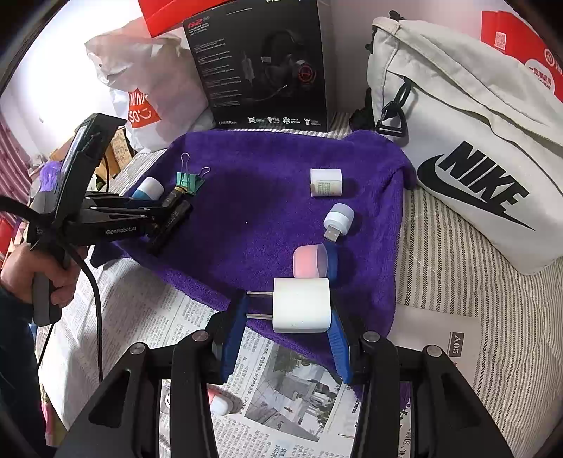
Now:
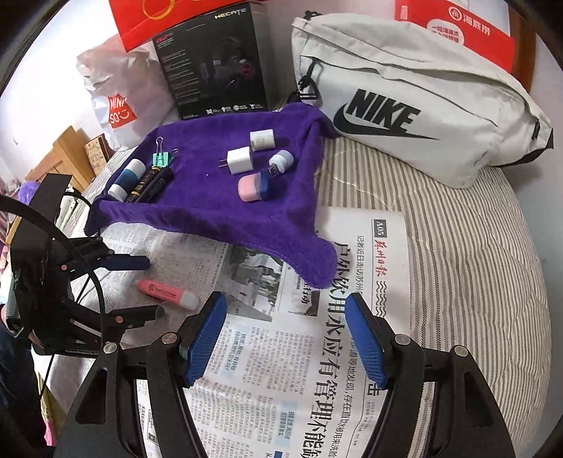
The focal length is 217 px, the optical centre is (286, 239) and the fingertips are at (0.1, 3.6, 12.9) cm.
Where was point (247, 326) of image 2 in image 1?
[289, 442]
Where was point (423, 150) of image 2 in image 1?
[514, 235]
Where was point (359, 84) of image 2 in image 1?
[464, 134]
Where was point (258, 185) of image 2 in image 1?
[322, 263]
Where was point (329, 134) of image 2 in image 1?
[408, 186]
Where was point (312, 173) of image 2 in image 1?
[392, 252]
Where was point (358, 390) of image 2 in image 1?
out of view
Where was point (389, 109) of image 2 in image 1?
[495, 179]
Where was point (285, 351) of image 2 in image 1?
out of view
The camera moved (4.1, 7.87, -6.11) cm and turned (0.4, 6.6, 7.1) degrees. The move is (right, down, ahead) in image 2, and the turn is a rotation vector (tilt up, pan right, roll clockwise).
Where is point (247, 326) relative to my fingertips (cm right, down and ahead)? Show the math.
Same point in image 1: (289, 442)
Lens distortion: too large to triangulate
Depth ~ 16.8 cm
Right of the camera ~ -3.2 cm
Down from the camera ~ 7.2 cm
Offset = (right, down, depth) - fingertips = (-3.2, 7.2, 16.8) - (0.1, 3.6, 12.9) = (-3.3, 3.6, 3.9) cm
Between the fingers? no
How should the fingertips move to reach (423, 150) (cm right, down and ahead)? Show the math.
Same point in image 1: (514, 235)
Lens distortion: too large to triangulate
Depth ~ 20.9 cm
Right of the camera ~ 16.7 cm
Down from the camera ~ -10.9 cm
Offset = (right, down, depth) - fingertips = (16.7, -10.9, 20.9) - (0.1, 3.6, 12.9) = (16.6, -14.5, 8.0) cm
Between the fingers? no
